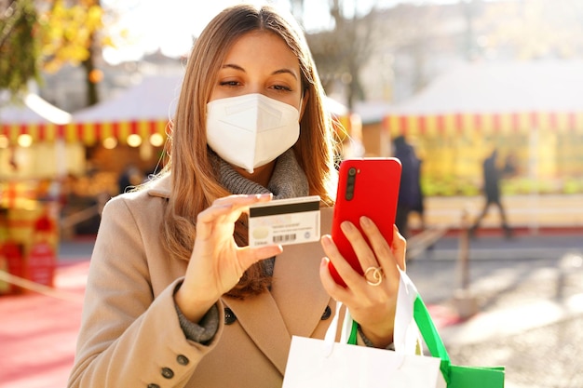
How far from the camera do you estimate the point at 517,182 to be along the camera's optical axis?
728 inches

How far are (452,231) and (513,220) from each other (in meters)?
1.38

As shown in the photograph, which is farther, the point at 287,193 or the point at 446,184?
the point at 446,184

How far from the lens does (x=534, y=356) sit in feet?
22.5

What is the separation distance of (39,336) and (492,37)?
21781 millimetres

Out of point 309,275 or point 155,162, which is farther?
point 155,162

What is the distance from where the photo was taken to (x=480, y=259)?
44.1 ft

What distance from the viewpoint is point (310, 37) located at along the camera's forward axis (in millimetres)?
26344

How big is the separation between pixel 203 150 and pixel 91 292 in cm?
49

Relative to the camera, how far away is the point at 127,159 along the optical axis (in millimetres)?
22047

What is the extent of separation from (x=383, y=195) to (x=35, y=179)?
21536 millimetres

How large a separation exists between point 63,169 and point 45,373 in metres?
14.2

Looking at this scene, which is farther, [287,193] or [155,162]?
[155,162]

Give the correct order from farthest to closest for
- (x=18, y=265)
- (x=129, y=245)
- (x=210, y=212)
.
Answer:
(x=18, y=265)
(x=129, y=245)
(x=210, y=212)

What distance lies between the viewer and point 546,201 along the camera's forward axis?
60.0 ft

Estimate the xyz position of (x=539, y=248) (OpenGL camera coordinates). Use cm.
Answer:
(453, -100, -1473)

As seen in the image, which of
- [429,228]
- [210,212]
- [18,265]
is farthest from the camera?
[429,228]

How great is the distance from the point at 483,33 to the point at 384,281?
3868 cm

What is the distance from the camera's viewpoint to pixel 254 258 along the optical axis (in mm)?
1573

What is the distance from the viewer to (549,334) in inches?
303

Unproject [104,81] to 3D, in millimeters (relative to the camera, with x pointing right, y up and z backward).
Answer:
(-9411, 5679, -40719)

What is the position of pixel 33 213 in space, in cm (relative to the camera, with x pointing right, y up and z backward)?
(-342, -26, -1072)

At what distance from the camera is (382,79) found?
39.4 metres
